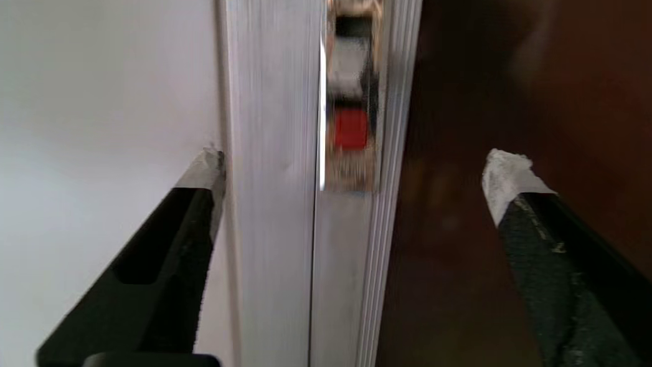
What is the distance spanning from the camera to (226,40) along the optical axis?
365 millimetres

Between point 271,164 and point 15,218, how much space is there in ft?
1.326

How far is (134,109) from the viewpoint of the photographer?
0.420 meters

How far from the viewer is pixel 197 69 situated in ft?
1.262

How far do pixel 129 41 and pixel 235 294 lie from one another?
30.2cm

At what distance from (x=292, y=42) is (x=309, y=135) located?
0.078 m

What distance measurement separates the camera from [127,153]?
44.5 cm

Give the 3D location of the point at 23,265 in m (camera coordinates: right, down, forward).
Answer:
(-0.432, 0.116, 0.564)

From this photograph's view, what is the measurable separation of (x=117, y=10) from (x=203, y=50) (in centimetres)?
9.7

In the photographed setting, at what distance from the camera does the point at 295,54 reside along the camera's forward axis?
32.7 centimetres

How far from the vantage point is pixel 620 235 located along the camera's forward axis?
1.017 ft

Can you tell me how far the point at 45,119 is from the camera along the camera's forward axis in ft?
1.493

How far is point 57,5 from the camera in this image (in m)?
0.395

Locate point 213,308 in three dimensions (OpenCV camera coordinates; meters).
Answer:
(-0.140, 0.155, 0.497)

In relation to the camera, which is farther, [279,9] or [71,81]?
[71,81]

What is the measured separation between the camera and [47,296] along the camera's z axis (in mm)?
575

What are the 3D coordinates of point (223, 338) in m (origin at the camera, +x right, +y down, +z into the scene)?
(-0.131, 0.196, 0.510)

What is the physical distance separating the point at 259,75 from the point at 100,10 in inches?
7.26

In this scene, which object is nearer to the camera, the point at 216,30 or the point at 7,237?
the point at 216,30

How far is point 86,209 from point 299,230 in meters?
0.291

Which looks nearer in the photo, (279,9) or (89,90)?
(279,9)
